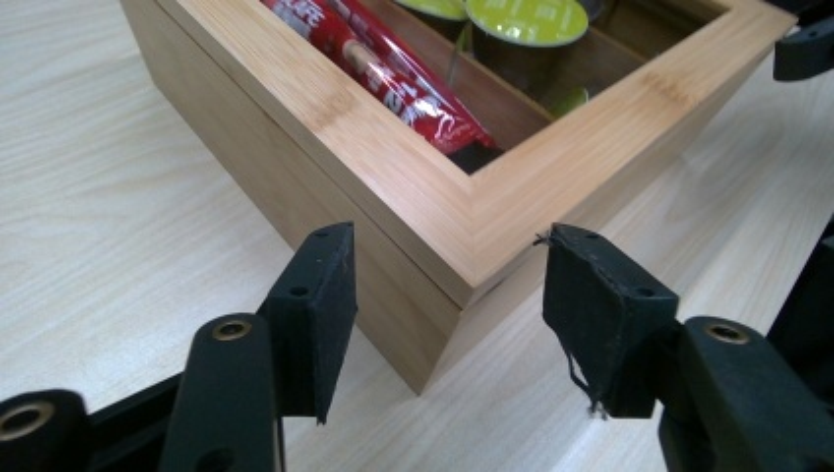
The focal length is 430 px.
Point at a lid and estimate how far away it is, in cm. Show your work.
Pixel: (539, 24)
Edge pixels: (476, 23), (587, 23)
Size in pixels = 587 - 476 = 111 px
True size ≈ 4.8 cm
Distance from the camera = focal length × true size / size in pixels = 430 × 4.8 / 111 = 18.6 cm
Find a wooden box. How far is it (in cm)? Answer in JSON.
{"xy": [329, 162], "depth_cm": 11.7}
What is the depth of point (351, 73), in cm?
15.0
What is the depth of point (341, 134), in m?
0.12
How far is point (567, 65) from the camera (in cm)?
20.6
